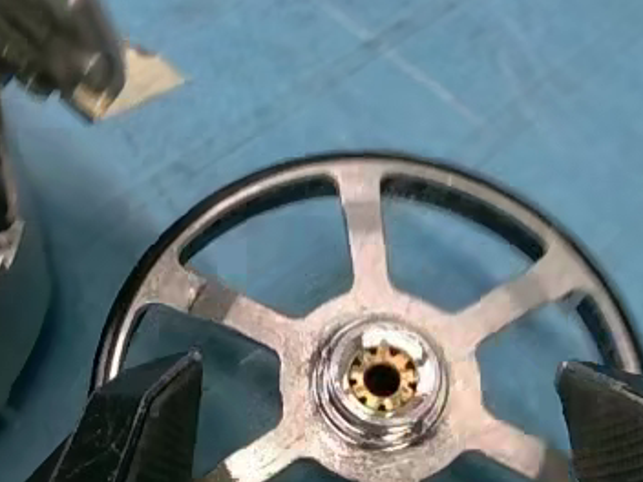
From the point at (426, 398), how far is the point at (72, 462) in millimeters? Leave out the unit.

53

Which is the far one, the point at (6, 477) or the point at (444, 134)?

point at (444, 134)

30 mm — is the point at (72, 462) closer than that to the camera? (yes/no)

No.

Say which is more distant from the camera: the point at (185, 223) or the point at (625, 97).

point at (625, 97)

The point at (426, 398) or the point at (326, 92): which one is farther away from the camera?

point at (326, 92)

